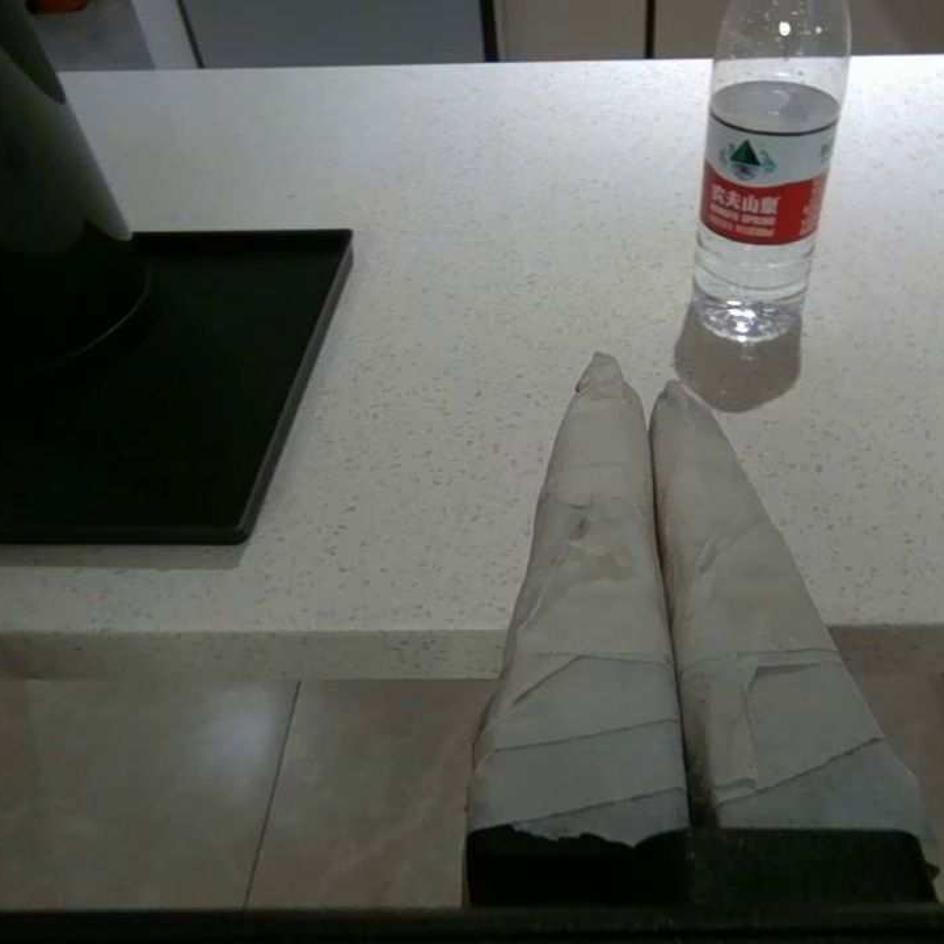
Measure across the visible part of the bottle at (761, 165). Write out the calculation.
True size ~ 5.7 cm
Edges: (706, 157), (827, 175)
Size in pixels = sqrt((827 - 706)**2 + (175 - 157)**2) = 122 px
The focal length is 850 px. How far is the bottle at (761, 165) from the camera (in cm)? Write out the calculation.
Distance from the camera = focal length * true size / size in pixels = 850 * 5.7 / 122 = 39.7 cm
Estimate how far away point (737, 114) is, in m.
0.383
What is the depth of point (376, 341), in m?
0.465
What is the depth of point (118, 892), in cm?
105.3
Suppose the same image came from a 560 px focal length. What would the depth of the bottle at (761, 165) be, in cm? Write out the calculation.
Distance from the camera = focal length * true size / size in pixels = 560 * 5.7 / 122 = 26.2 cm
